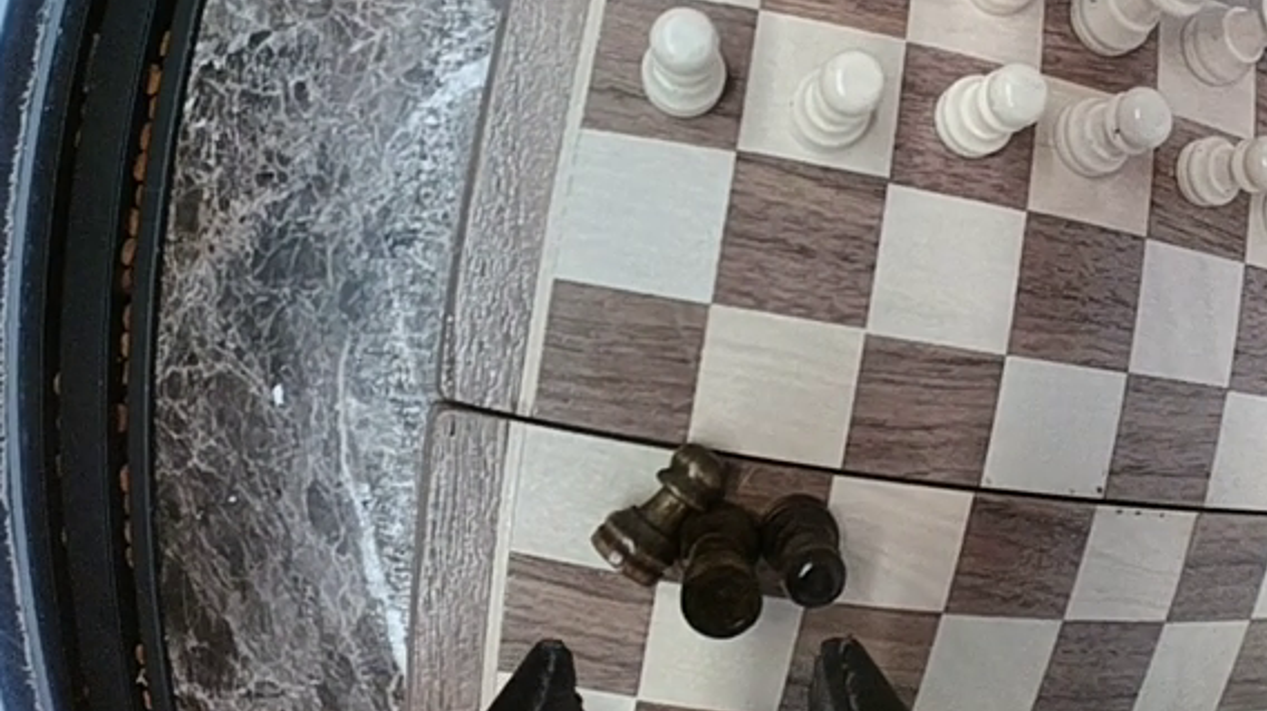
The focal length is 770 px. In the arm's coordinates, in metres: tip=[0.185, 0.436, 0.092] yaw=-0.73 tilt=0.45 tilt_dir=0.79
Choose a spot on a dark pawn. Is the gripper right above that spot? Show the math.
Dark pawn: at (799, 536)
Where the gripper would land: (692, 608)
Error right in the image ≈ 0.020 m
Error up in the image ≈ 0.008 m
Image right, in the arm's axes = (cos(yaw), sin(yaw)) = (cos(-0.73), sin(-0.73)) = (0.745, -0.667)
Image up, in the arm's axes = (-sin(yaw), cos(yaw)) = (0.667, 0.745)
Move = error right * image right + error up * image up = 0.020 * (0.745, -0.667) + 0.008 * (0.667, 0.745) = (0.020, -0.007) m
Goal = tip + move = (0.185, 0.436) + (0.020, -0.007) = (0.205, 0.429) m
Length of the move = sqrt(0.020^2 + (-0.007)^2) = 0.021 m
Lined up (within 0.02 m)? 0.021 >= 0.02, so no
